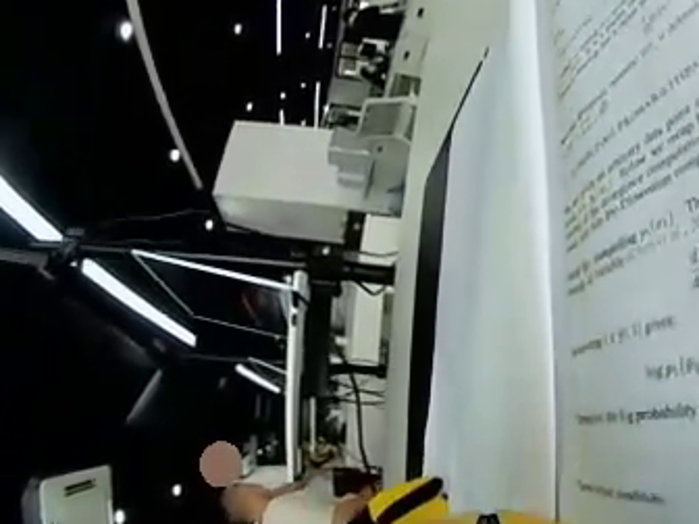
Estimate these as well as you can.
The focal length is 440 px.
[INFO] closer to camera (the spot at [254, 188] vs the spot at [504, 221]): spot at [504, 221]
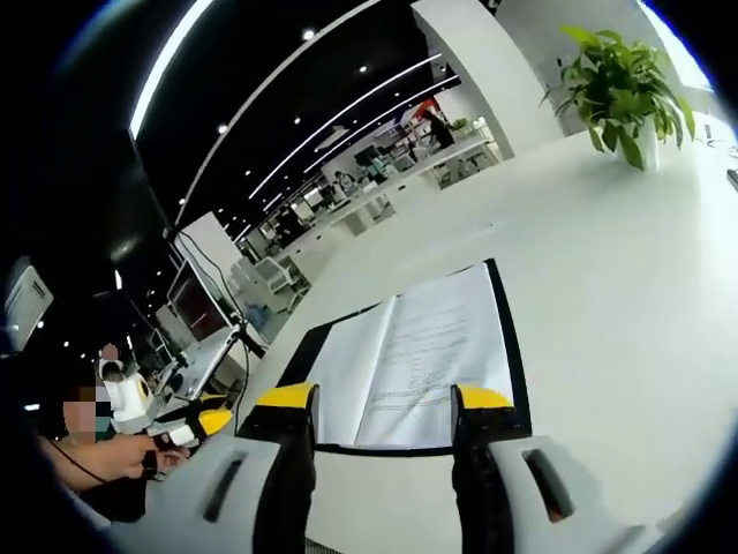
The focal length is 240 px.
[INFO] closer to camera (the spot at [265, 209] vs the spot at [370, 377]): spot at [370, 377]
